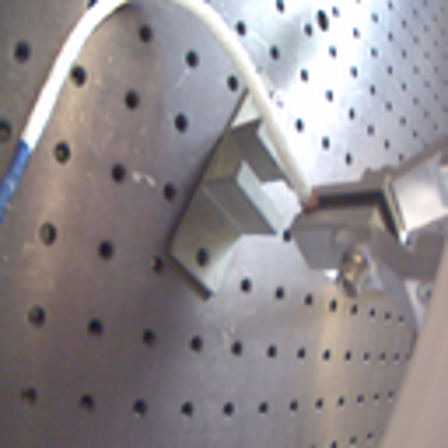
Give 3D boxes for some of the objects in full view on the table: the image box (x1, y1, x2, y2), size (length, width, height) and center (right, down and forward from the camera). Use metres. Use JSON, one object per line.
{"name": "metal bracket", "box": [172, 98, 284, 294], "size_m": [0.069, 0.029, 0.029], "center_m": [0.008, -0.011, 0.165]}

